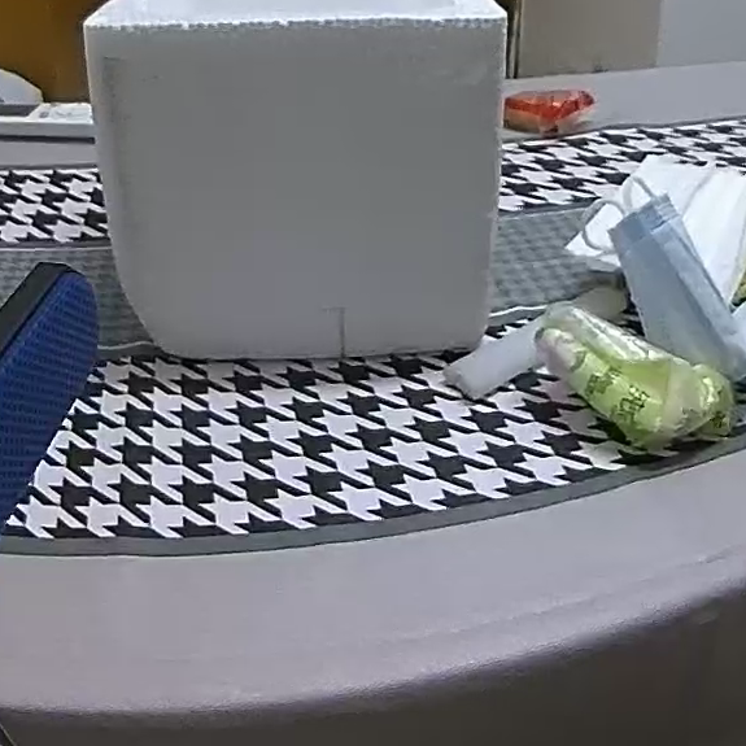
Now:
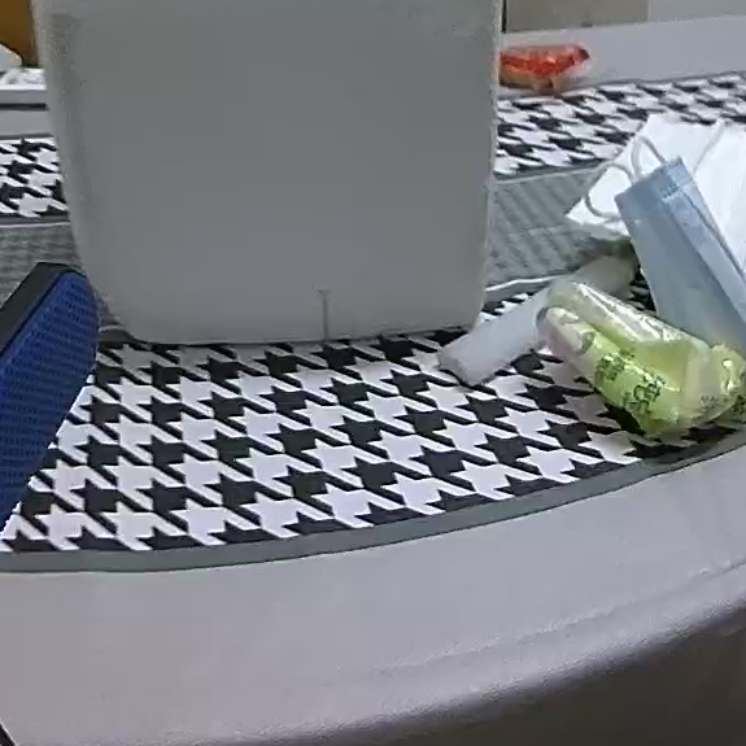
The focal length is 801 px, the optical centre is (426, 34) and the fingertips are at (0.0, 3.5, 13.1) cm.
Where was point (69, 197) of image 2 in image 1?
[110, 227]
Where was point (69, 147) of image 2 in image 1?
[114, 181]
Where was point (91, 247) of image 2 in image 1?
[131, 272]
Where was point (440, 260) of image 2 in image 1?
[445, 285]
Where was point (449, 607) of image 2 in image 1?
[448, 589]
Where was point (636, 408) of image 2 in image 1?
[622, 419]
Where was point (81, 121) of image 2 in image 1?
[124, 156]
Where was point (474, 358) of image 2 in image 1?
[477, 375]
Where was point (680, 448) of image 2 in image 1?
[663, 457]
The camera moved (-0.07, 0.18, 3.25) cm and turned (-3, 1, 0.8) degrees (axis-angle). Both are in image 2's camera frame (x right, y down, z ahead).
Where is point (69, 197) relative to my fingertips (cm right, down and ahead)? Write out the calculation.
In image 1: (110, 227)
Lens distortion: too large to triangulate
Depth by eye ≈ 26.8 cm
Right of the camera ≈ -13.1 cm
Down from the camera ≈ 6.0 cm
From the fingertips = (right, down, depth) − fingertips = (-13.1, 6.0, 26.8) − (0.0, 3.5, 13.1) = (-13.1, 2.5, 13.7) cm
Between the fingers? no
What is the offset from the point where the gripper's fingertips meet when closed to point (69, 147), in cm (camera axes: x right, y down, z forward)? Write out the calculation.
In image 1: (114, 181)
Lens distortion: too large to triangulate
Depth by eye ≈ 26.1 cm
Right of the camera ≈ -12.6 cm
Down from the camera ≈ 4.0 cm
From the fingertips = (right, down, depth) − fingertips = (-12.6, 4.0, 26.1) − (0.0, 3.5, 13.1) = (-12.6, 0.5, 13.0) cm
Between the fingers? no
